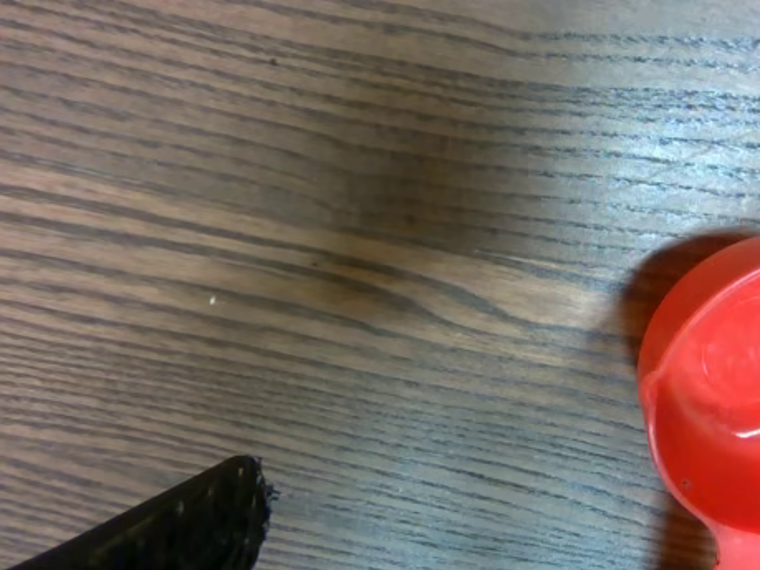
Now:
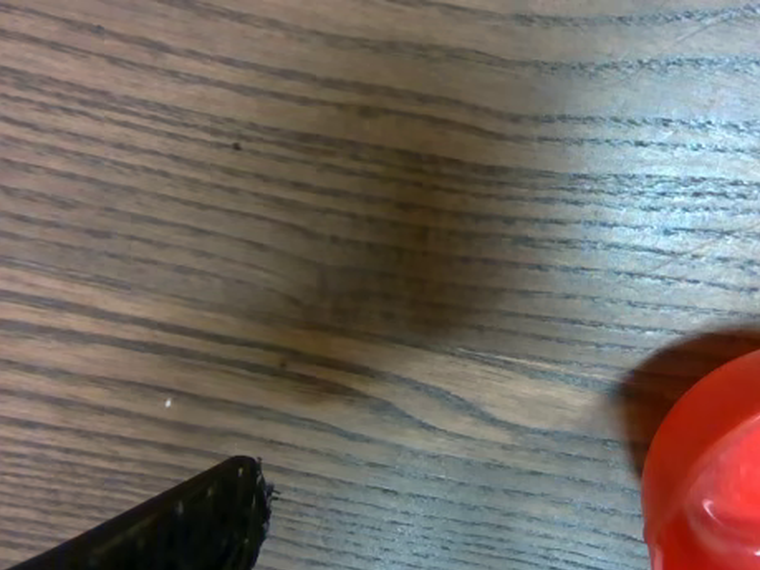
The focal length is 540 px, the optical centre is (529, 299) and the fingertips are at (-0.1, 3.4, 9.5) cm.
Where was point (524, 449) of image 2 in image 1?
[533, 343]
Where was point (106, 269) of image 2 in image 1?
[156, 176]
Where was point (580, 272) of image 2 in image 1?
[584, 179]
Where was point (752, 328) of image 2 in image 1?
[739, 232]
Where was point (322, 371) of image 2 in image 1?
[350, 271]
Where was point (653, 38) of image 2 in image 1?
out of view
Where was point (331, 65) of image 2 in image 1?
out of view
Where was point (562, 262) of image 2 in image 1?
[567, 169]
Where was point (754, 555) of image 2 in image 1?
[736, 438]
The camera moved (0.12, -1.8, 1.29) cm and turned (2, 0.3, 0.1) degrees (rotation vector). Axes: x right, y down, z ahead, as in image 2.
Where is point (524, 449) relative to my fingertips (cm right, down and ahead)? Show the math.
Match in image 1: (533, 343)
Lens distortion: small
Corrected for the turn = (533, 343) rotated by (-2, -0.3, -0.1) degrees = (530, 362)
Shift in y = 362 - 449 = -87 px
Pixels from centre = 362 - 299 = 63 px
Depth = (focal length * move down - pixels from centre * move ahead) / shift = (540 * (-1.8) - 63 * 1.29) / (-87) = (-972 - 81.27) / (-87) = -1053.27 / (-87) = 12.1 cm
Right of the camera = (x - centre x) * depth / focal length = (524 - 529) * 12.1 / 540 = -0.1 cm
Down from the camera = (y - centre y) * depth / focal length = (449 - 299) * 12.1 / 540 = 3.4 cm
From the fingertips = (right, down, depth) - fingertips = (-0.1, 3.4, 12.1) - (-0.1, 3.4, 9.5) = (0.0, 0.0, 2.6) cm
Is that point where the fingertips would close? no
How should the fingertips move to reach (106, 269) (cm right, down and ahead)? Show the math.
Match in image 1: (156, 176)
Lens distortion: small
Corrected for the turn = (156, 176) rotated by (-2, -0.3, -0.1) degrees = (154, 196)
Shift in y = 196 - 269 = -73 px
Pixels from centre = 196 - 299 = -103 px
Depth = (focal length * move down - pixels from centre * move ahead) / shift = (540 * (-1.8) - (-103) * 1.29) / (-73) = (-972 - (-132.87)) / (-73) = -839.13 / (-73) = 11.5 cm
Right of the camera = (x - centre x) * depth / focal length = (106 - 529) * 11.5 / 540 = -9.0 cm
Down from the camera = (y - centre y) * depth / focal length = (269 - 299) * 11.5 / 540 = -0.6 cm
From the fingertips = (right, down, depth) - fingertips = (-9.0, -0.6, 11.5) - (-0.1, 3.4, 9.5) = (-8.9, -4.0, 2.0) cm
Is that point where the fingertips would close? no
